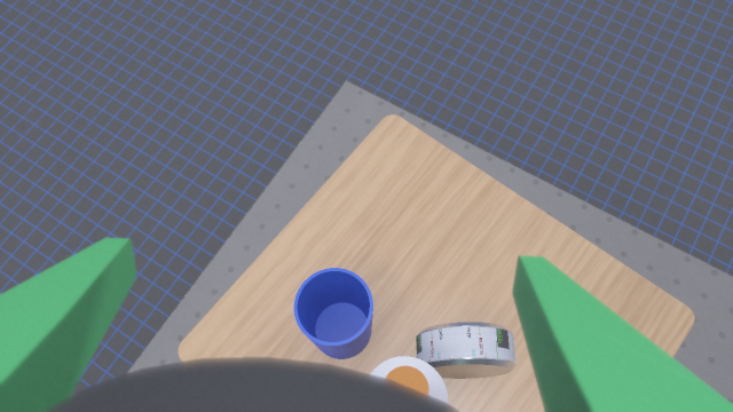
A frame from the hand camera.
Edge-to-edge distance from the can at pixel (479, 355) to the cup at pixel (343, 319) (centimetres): 4.1 centimeters
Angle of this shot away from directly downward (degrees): 24°
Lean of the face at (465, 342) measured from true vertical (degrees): 85°
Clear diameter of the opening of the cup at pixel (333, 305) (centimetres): 6.1 centimeters
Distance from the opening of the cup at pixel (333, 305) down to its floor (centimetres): 8.7 centimeters
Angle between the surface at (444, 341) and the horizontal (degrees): 28°
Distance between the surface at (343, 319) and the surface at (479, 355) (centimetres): 15.1 centimeters
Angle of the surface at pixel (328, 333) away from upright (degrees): 90°
